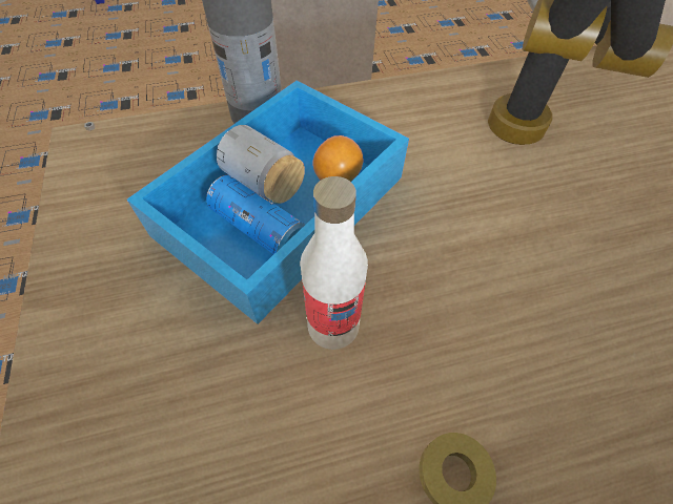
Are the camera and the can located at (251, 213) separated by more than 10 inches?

Yes

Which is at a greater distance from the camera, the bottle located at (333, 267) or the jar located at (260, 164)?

jar

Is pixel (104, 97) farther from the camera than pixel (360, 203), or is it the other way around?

pixel (104, 97)

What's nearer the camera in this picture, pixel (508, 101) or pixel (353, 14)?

pixel (508, 101)

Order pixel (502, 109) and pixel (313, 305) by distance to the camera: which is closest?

pixel (313, 305)

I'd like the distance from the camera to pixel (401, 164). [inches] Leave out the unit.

22.8

